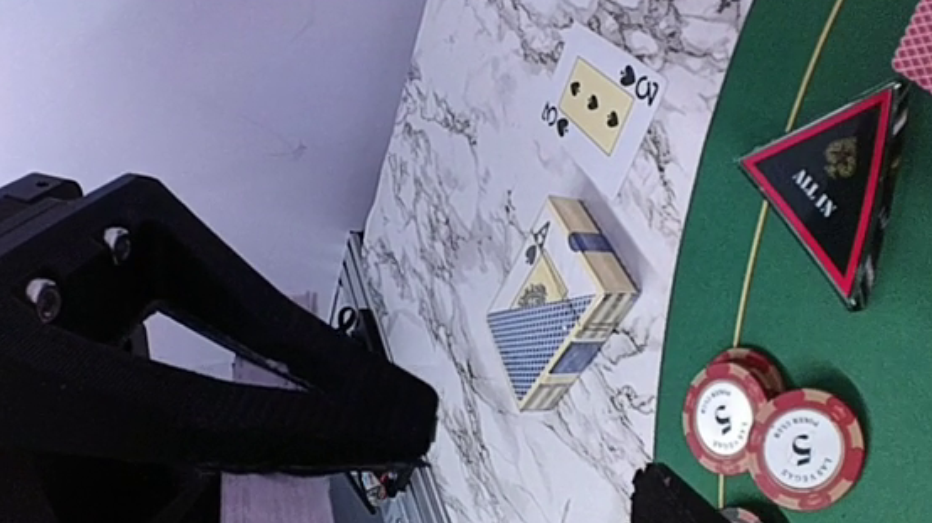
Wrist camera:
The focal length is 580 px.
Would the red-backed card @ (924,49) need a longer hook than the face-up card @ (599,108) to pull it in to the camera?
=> no
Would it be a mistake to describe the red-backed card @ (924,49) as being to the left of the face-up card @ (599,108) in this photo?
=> yes
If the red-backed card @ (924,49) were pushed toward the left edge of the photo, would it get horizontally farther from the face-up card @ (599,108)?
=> no
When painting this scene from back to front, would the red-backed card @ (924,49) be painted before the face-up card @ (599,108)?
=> no
